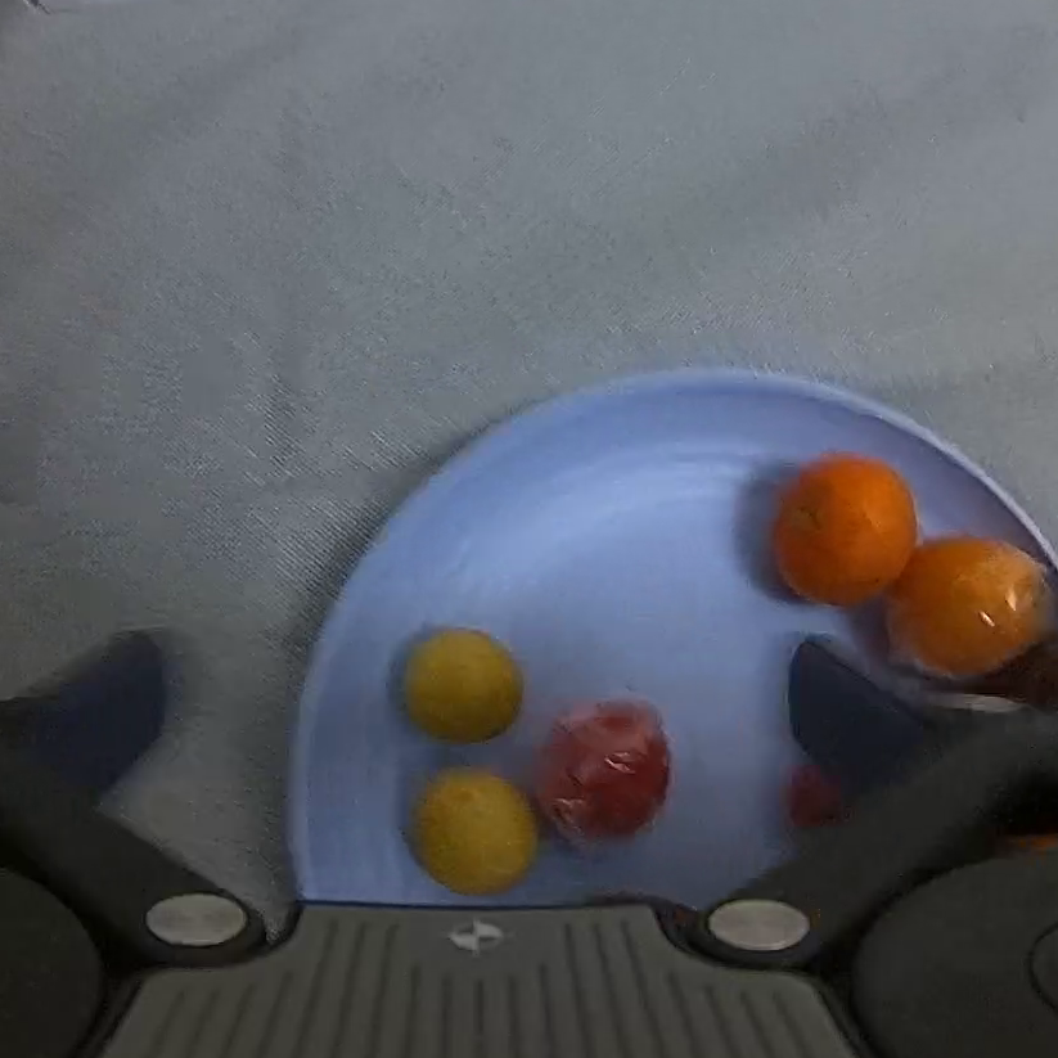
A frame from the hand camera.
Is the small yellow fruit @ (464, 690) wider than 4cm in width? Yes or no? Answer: no
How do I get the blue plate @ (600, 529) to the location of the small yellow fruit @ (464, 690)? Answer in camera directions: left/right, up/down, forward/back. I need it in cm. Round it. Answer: left 3cm, down 3cm and back 3cm
